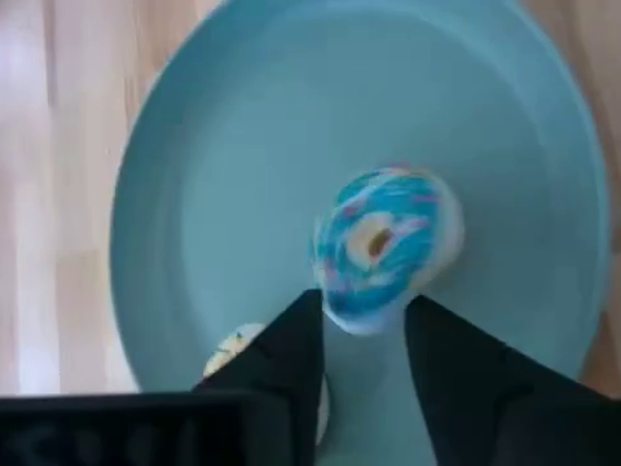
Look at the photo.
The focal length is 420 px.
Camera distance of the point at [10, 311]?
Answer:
27.3 centimetres, roughly.
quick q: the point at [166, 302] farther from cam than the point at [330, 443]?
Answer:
Yes.
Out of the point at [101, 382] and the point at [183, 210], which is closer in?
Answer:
The point at [183, 210].
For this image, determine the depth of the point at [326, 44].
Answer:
Somewhere near 15.3 centimetres.
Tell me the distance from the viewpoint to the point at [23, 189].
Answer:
It's about 27.7 centimetres away.
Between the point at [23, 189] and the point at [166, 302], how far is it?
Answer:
I'd say 16.4 centimetres.
